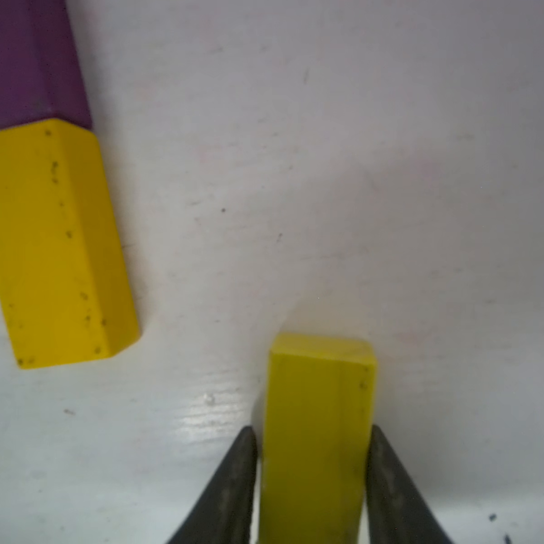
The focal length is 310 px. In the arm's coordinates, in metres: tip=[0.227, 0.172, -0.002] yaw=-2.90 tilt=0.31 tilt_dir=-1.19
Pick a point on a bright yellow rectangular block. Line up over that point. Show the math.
Bright yellow rectangular block: at (320, 371)
Going straight down, the gripper lands at: (304, 444)
Error right in the image: about 0.004 m
Error up in the image: about 0.030 m
Image right, in the arm's axes = (cos(yaw), sin(yaw)) = (cos(-2.90), sin(-2.90)) = (-0.971, -0.239)
Image up, in the arm's axes = (-sin(yaw), cos(yaw)) = (0.239, -0.971)
Move = error right * image right + error up * image up = 0.004 * (-0.971, -0.239) + 0.030 * (0.239, -0.971) = (0.003, -0.030) m
New position = tip + move = (0.227, 0.172) + (0.003, -0.030) = (0.230, 0.142) m
Distance to move = sqrt(0.003^2 + (-0.030)^2) = 0.030 m
Lined up before the move (within 0.02 m)? 0.030 >= 0.02, so no
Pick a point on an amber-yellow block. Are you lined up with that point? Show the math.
Amber-yellow block: at (33, 167)
Going straight down, the gripper lands at: (304, 444)
Error right in the image: about -0.061 m
Error up in the image: about 0.075 m
Image right, in the arm's axes = (cos(yaw), sin(yaw)) = (cos(-2.90), sin(-2.90)) = (-0.971, -0.239)
Image up, in the arm's axes = (-sin(yaw), cos(yaw)) = (0.239, -0.971)
Move = error right * image right + error up * image up = -0.061 * (-0.971, -0.239) + 0.075 * (0.239, -0.971) = (0.077, -0.058) m
New position = tip + move = (0.227, 0.172) + (0.077, -0.058) = (0.304, 0.114) m
Distance to move = sqrt(0.077^2 + (-0.058)^2) = 0.096 m
Lined up (within 0.02 m)? 0.096 >= 0.02, so no
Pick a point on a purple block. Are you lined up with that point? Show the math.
Purple block: at (3, 44)
Going straight down, the gripper lands at: (304, 444)
Error right in the image: about -0.066 m
Error up in the image: about 0.099 m
Image right, in the arm's axes = (cos(yaw), sin(yaw)) = (cos(-2.90), sin(-2.90)) = (-0.971, -0.239)
Image up, in the arm's axes = (-sin(yaw), cos(yaw)) = (0.239, -0.971)
Move = error right * image right + error up * image up = -0.066 * (-0.971, -0.239) + 0.099 * (0.239, -0.971) = (0.088, -0.080) m
New position = tip + move = (0.227, 0.172) + (0.088, -0.080) = (0.315, 0.092) m
Distance to move = sqrt(0.088^2 + (-0.080)^2) = 0.119 m
Lined up (within 0.02 m)? 0.119 >= 0.02, so no
